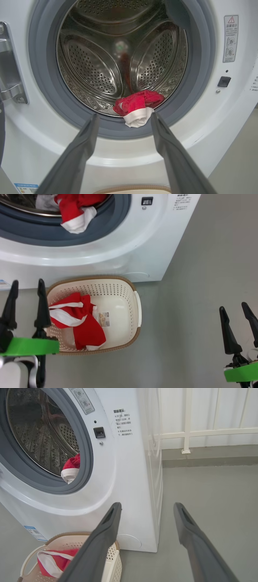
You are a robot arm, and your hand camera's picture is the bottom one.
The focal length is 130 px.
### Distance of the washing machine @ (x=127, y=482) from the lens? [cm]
33.9 centimeters

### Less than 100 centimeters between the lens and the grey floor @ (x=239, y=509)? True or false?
true

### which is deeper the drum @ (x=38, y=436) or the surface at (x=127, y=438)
the drum @ (x=38, y=436)

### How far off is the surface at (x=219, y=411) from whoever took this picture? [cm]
99.3 centimeters

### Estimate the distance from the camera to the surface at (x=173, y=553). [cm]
50.4 centimeters

